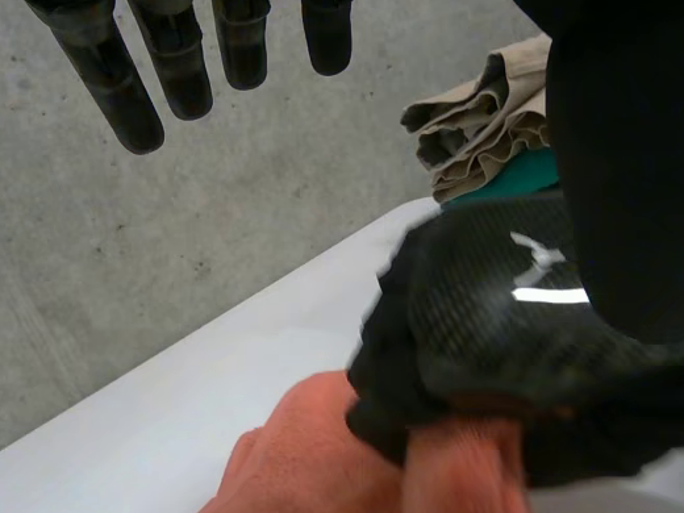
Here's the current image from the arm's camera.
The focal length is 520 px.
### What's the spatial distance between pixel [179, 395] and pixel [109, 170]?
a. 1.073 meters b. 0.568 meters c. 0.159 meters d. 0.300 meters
d

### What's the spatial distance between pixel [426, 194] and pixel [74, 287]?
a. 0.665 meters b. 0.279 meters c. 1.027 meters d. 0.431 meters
a

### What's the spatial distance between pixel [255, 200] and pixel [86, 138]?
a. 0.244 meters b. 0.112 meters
a

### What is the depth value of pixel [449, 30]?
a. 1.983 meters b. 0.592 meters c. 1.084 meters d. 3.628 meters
c

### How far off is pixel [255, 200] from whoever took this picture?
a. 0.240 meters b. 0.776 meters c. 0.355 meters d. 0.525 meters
b

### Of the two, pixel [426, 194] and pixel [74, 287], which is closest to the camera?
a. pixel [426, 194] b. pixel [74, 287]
b

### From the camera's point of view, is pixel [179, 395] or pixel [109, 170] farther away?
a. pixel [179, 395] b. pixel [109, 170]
b

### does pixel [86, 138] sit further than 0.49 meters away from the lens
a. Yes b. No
a

